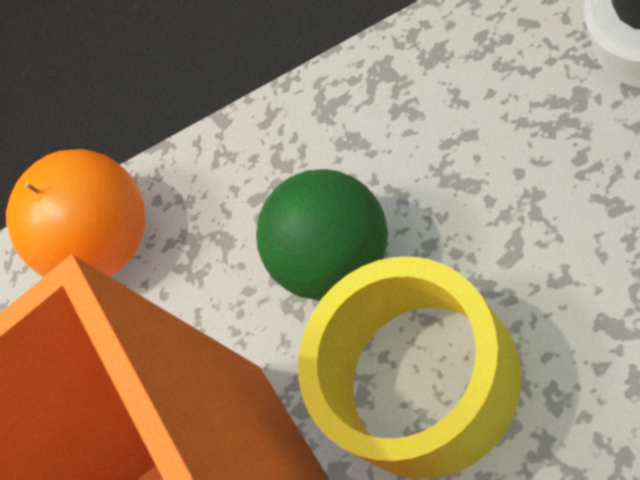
Which is nearer in depth, the spot at pixel <421, 101> or the ball at <319, 231>? Tell me briefly. Answer: The nearer one is the ball at <319, 231>.
Any idea how far the spot at pixel <422, 301> is from the ball at <319, 231>? Tell me briefly. Answer: Close to 6.6 cm.
How far away from the viewer does the spot at pixel <55, 241> sit? Tell me briefly. Answer: The depth is 55.7 cm.
What depth would a depth sensor at the camera report for the spot at pixel <267, 231>? Tell me briefly. Answer: That's 50.8 cm.
